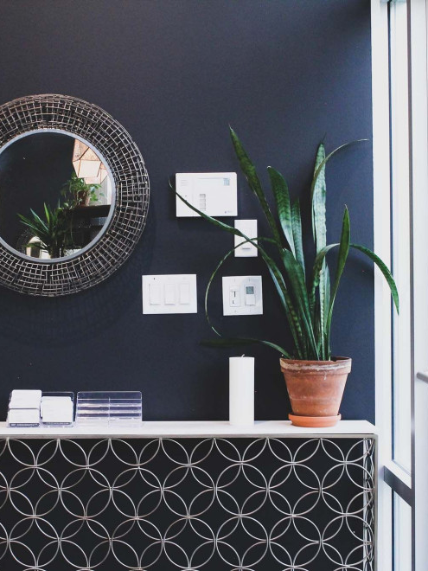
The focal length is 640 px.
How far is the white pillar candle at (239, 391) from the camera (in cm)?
219.7
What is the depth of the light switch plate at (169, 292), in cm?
233.8
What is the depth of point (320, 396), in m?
2.154
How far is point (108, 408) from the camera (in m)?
2.252
